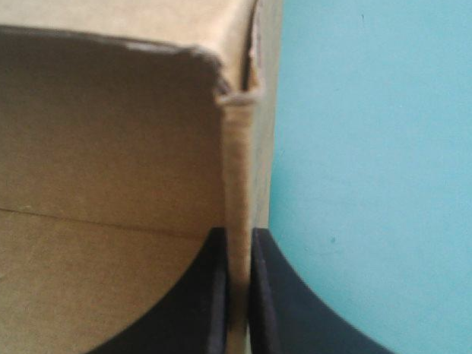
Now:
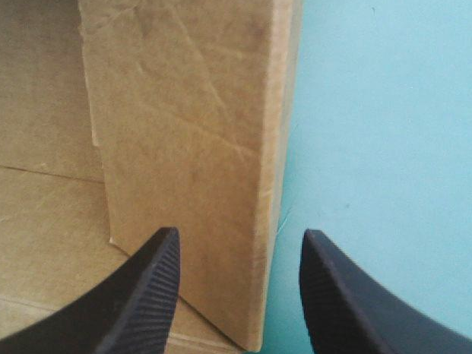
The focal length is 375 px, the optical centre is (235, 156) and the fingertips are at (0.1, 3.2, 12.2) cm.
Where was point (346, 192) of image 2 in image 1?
[333, 224]
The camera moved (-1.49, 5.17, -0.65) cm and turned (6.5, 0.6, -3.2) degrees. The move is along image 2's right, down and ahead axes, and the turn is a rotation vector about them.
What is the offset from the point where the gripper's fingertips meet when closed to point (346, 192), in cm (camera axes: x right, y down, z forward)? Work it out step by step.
Match in image 1: (333, 224)
Lens distortion: small
Corrected for the turn = (333, 224) rotated by (-6.5, -0.6, 3.2) degrees = (326, 274)
Parallax in y = 274 - 192 = 82 px
Pixels from centre = 274 - 156 = 118 px
Depth = (focal length · move down - pixels from centre · move ahead) / parallax = (375 · 5.17 - 118 · (-0.65)) / 82 = (1938.75 - (-76.7)) / 82 = 2015.45 / 82 = 24.6 cm
Right of the camera = (x - centre x) · depth / focal length = (346 - 235) · 24.6 / 375 = 7.3 cm
Down from the camera = (y - centre y) · depth / focal length = (192 - 156) · 24.6 / 375 = 2.4 cm
From the fingertips = (right, down, depth) - fingertips = (7.3, 2.4, 24.6) - (0.1, 3.2, 12.2) = (7.2, -0.8, 12.4) cm
Between the fingers? no
